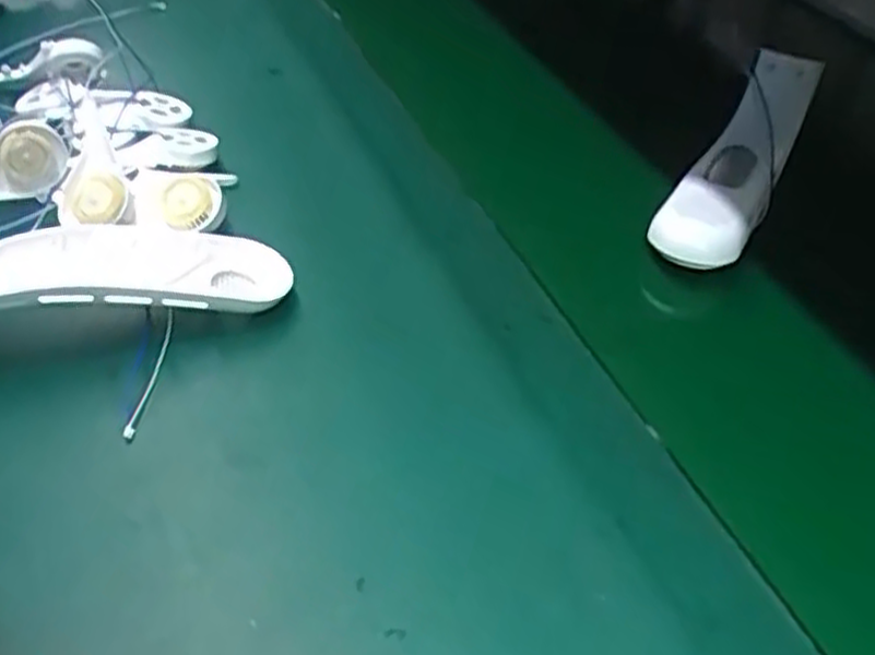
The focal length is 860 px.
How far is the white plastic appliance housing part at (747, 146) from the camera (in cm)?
52.1
